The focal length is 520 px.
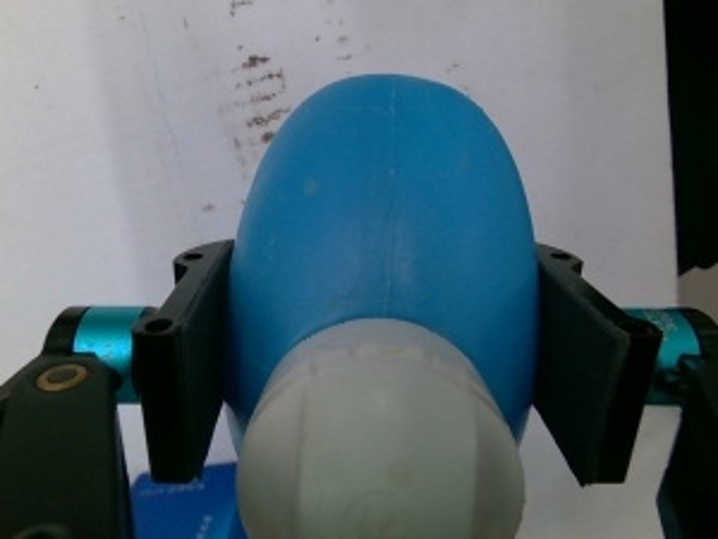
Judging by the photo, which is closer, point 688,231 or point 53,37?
point 53,37

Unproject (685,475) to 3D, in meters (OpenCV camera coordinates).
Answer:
(0.045, 0.029, 0.074)

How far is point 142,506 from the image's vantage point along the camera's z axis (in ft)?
1.089

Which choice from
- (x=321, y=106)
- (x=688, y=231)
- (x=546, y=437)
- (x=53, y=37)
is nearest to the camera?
(x=321, y=106)

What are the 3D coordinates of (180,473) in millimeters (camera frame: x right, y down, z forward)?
(-29, 33, 81)

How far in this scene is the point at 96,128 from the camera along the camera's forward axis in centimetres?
31.9

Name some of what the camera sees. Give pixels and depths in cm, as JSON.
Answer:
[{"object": "blue bottle", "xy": [381, 221], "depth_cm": 8.5}]

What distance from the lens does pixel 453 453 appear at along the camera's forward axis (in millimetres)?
60

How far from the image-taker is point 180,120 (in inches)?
12.55

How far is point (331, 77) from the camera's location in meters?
0.314

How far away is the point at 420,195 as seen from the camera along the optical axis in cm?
8.8

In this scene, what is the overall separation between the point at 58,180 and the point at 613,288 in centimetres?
36.8

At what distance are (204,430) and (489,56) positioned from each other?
0.292 m

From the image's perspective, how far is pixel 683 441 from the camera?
7.6cm

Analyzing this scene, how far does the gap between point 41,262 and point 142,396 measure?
320 mm

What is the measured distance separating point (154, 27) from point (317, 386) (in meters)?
0.315

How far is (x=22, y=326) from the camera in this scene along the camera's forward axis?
34.8cm

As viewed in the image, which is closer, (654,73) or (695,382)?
(695,382)
